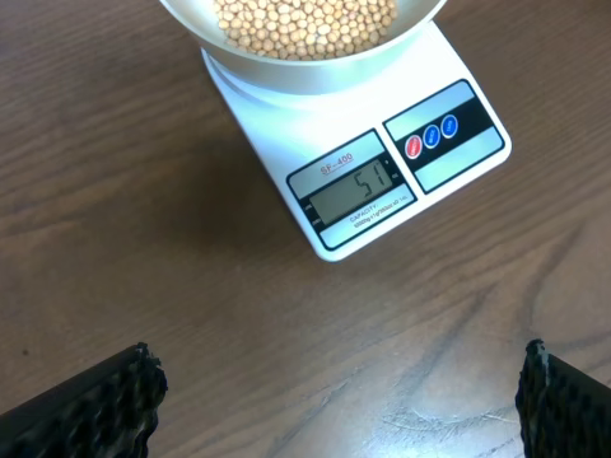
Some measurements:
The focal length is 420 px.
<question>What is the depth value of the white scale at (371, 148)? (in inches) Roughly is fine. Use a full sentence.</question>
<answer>The distance between the lens and the white scale at (371, 148) is 11 in.</answer>
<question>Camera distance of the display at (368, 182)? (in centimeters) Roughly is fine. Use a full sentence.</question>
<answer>From the lens, the display at (368, 182) is about 27 cm away.</answer>
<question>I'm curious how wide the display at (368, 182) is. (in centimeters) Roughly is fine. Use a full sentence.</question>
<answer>From the image, the width of the display at (368, 182) is estimated at 2 cm.</answer>
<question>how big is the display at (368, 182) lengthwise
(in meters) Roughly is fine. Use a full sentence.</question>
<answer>Lengthwise, the display at (368, 182) comes in at around 0.05 m.</answer>
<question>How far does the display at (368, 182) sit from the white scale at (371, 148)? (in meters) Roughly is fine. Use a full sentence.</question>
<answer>Measured point to point, the white scale at (371, 148) and the display at (368, 182) are 0.02 m apart.</answer>
